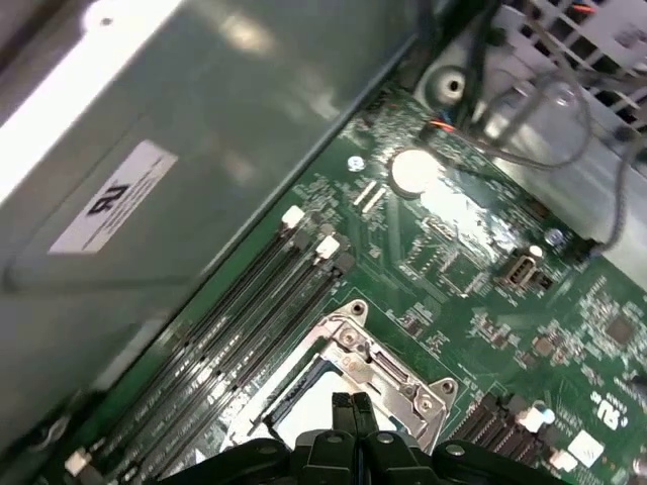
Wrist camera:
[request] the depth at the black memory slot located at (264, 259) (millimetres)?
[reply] 187
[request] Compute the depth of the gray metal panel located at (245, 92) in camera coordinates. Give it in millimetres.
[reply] 100
